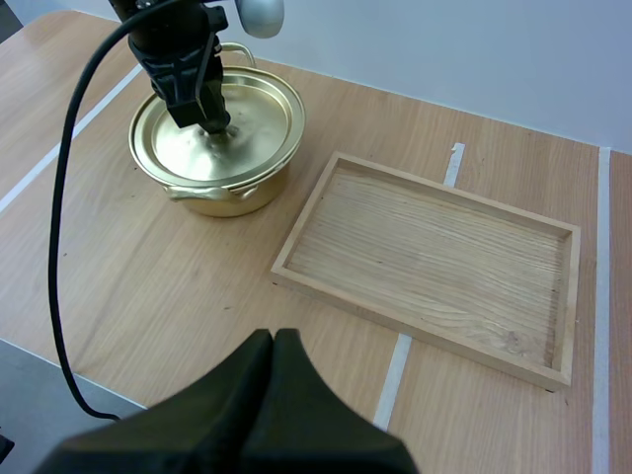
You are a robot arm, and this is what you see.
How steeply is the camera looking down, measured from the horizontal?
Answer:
Approx. 59 degrees.
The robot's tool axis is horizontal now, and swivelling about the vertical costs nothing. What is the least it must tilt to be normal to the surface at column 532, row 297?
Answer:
Approx. 90 degrees.
